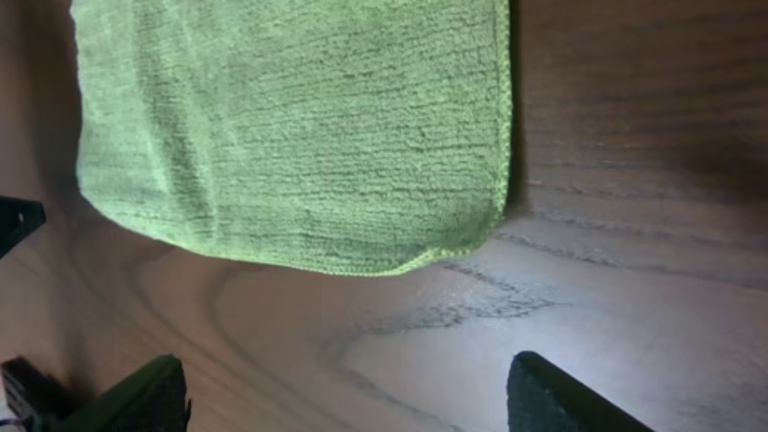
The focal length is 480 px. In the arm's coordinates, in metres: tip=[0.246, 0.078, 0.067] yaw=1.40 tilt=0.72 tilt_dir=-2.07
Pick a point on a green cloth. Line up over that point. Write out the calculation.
Green cloth: at (293, 71)
Spot straight below the gripper: (498, 285)
Error right in the image ~ -0.087 m
Error up in the image ~ 0.070 m
Image right, in the arm's axes = (cos(yaw), sin(yaw)) = (cos(1.40), sin(1.40)) = (0.170, 0.985)
Image up, in the arm's axes = (-sin(yaw), cos(yaw)) = (-0.985, 0.170)
Move = error right * image right + error up * image up = -0.087 * (0.170, 0.985) + 0.070 * (-0.985, 0.170) = (-0.084, -0.074) m
New position = tip + move = (0.246, 0.078) + (-0.084, -0.074) = (0.162, 0.004) m
Length of the move = sqrt((-0.084)**2 + (-0.074)**2) = 0.112 m
Lined up to begin with (within 0.02 m)? 0.112 >= 0.02, so no
